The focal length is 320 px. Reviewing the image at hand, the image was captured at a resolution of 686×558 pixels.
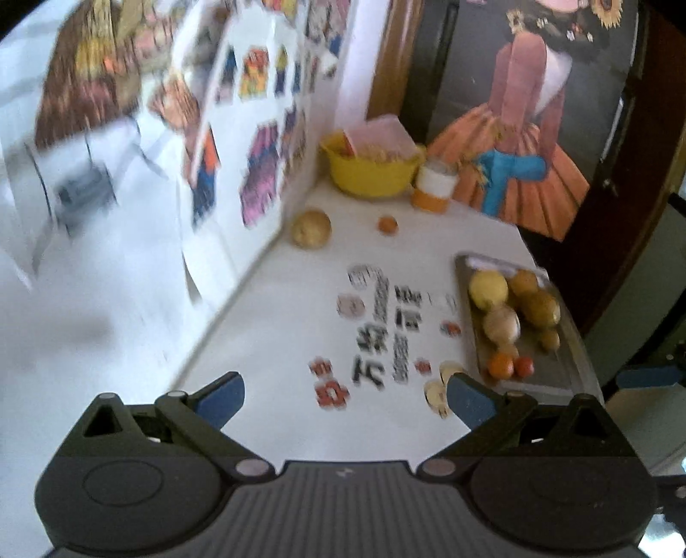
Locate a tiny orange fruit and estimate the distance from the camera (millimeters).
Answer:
(388,225), 518 millimeters

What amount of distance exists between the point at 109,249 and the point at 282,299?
23.3cm

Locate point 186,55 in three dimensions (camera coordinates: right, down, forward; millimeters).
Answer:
(-98, -150, 136)

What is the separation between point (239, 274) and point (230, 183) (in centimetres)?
9.4

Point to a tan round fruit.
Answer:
[312,228]

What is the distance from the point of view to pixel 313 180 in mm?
601

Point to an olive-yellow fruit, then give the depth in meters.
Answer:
(541, 307), 0.377 meters

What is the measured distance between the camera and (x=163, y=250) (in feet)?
0.641

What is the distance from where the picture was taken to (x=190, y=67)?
145mm

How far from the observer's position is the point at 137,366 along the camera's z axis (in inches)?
7.39

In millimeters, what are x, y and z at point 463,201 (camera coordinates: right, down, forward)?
(384, -311, 946)

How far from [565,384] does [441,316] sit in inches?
7.70

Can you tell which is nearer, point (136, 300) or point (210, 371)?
point (136, 300)

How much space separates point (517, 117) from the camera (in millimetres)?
731

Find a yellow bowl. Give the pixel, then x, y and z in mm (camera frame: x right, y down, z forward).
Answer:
(373, 171), at (52, -227, 541)

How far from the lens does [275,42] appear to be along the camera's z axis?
0.219 metres

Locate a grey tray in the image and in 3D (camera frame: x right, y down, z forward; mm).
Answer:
(553, 369), at (276, 96, 347)

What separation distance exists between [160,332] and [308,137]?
397 millimetres

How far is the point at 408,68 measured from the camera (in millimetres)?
563

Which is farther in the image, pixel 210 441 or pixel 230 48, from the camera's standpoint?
pixel 230 48

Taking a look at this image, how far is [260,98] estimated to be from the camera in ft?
0.788

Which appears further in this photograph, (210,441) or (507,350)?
(507,350)

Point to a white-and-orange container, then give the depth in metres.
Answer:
(435,184), 0.581 metres
